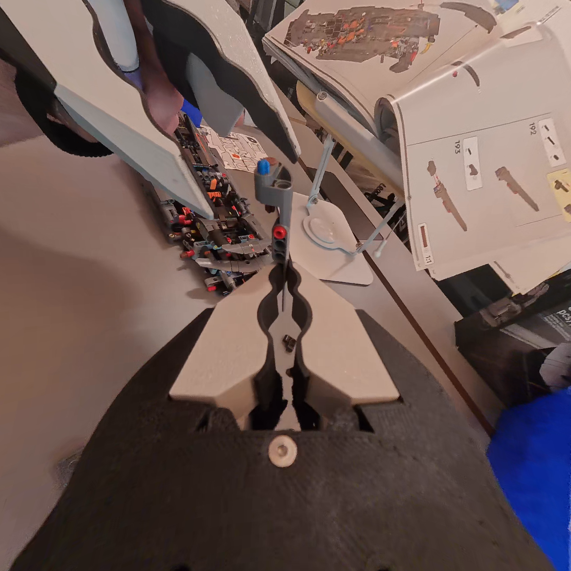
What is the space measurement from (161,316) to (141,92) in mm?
197

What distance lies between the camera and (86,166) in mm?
313

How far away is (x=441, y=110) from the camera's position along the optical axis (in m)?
0.246

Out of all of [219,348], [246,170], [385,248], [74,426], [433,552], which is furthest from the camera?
[385,248]

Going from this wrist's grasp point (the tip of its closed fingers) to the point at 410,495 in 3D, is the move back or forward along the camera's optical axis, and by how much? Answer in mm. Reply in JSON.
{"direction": "back", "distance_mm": 109}

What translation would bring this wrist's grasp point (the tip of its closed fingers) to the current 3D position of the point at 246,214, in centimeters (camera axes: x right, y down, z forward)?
(-5.2, -7.9, 16.3)

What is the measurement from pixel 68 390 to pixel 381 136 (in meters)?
0.402

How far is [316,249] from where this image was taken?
0.418 meters

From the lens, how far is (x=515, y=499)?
0.224m

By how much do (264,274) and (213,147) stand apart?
0.467m

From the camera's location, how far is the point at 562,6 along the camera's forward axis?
0.965 feet

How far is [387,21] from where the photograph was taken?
301 mm

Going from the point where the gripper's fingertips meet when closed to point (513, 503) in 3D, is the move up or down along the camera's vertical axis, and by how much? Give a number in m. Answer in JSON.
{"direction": "down", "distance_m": 0.217}

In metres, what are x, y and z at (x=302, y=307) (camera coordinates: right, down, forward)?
(0.007, 0.009, 0.100)

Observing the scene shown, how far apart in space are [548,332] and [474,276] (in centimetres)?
80.3

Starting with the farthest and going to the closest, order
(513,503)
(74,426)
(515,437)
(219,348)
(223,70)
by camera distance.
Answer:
(515,437), (513,503), (74,426), (223,70), (219,348)

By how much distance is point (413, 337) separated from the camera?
39.5 cm

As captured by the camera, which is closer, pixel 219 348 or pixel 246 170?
pixel 219 348

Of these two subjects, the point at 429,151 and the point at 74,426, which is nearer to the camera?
the point at 74,426

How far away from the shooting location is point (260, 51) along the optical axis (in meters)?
1.996

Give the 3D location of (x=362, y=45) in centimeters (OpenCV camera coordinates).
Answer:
(9.7, -30.5, 30.4)

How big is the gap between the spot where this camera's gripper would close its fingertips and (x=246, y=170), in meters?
0.399

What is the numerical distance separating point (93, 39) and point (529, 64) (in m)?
0.398

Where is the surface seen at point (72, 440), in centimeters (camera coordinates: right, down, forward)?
(-14.9, 10.8, 16.7)

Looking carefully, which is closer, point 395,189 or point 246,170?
point 395,189

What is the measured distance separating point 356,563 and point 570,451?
344 mm

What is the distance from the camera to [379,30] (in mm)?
302
